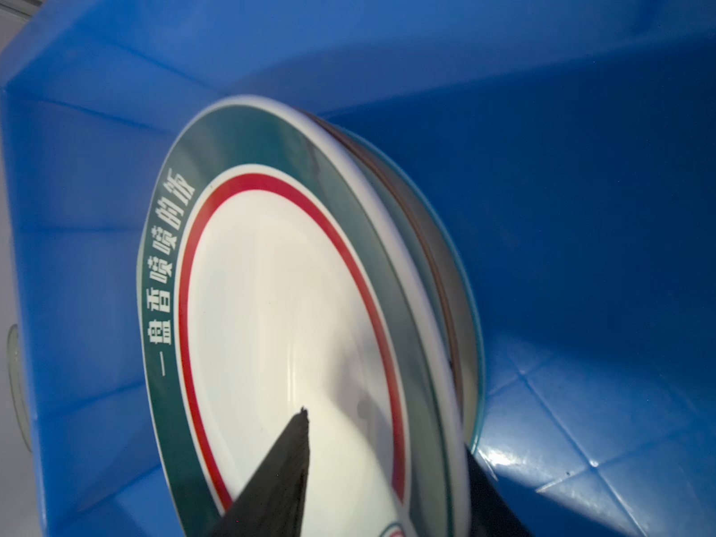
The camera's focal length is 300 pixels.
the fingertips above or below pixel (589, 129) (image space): below
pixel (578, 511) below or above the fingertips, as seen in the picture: below
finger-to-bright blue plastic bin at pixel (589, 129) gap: 12 cm
